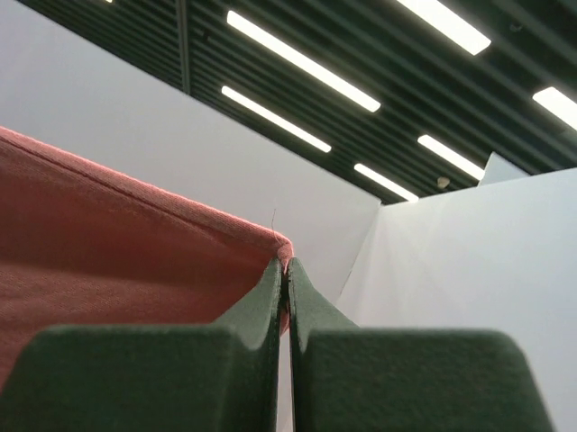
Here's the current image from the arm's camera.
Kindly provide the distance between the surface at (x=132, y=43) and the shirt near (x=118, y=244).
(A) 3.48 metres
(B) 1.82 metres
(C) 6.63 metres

A

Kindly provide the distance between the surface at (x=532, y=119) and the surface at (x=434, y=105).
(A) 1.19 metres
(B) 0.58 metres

B

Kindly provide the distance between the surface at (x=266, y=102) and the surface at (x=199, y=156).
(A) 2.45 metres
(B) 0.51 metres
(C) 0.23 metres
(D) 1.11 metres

A

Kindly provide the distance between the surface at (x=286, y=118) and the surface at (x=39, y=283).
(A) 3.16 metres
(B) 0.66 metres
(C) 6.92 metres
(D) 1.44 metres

A

